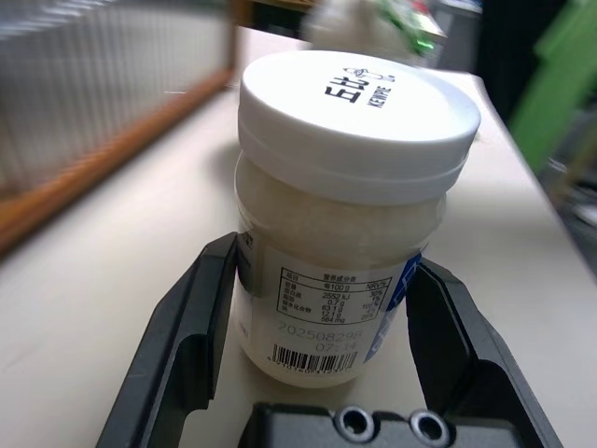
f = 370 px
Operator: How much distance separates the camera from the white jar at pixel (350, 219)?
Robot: Around 7.5 centimetres
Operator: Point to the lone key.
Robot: Not in this picture
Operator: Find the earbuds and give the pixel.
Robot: Earbuds not visible
